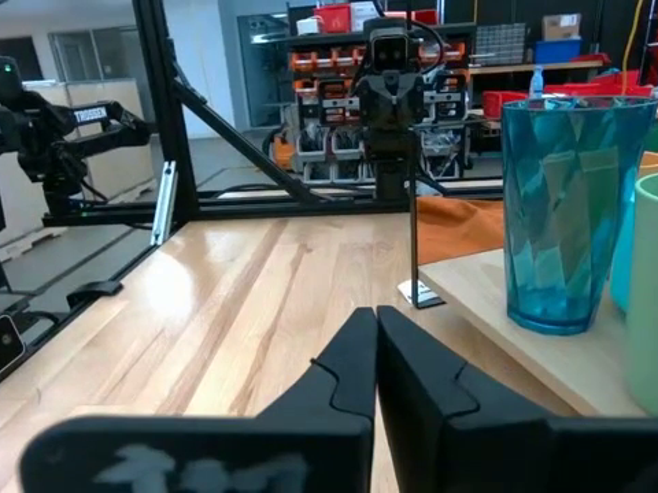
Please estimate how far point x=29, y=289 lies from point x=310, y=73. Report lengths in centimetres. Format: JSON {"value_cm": 199.1}
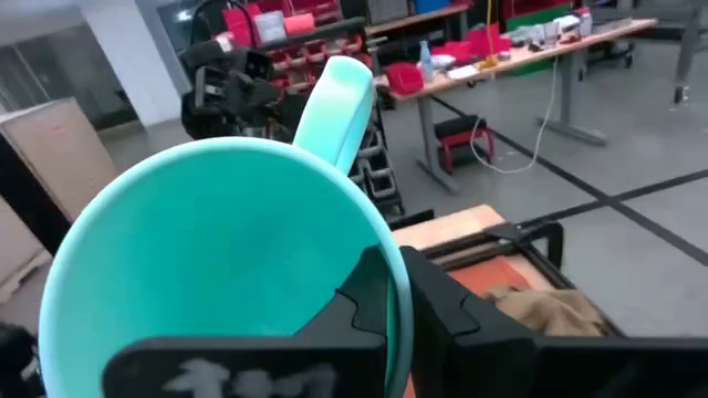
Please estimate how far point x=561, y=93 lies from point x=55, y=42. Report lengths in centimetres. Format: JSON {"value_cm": 571.3}
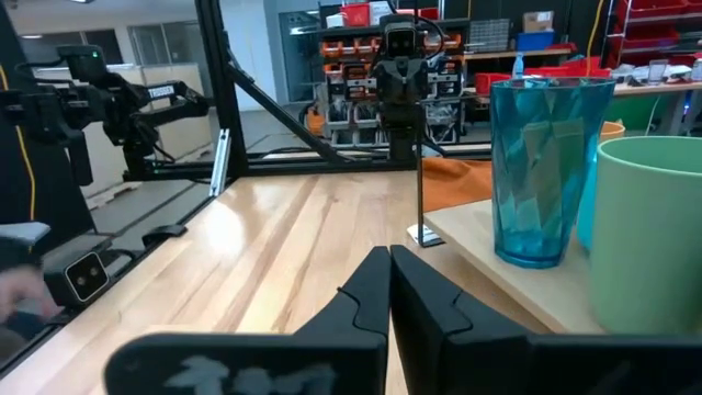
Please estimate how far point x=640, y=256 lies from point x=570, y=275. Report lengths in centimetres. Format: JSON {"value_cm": 10.9}
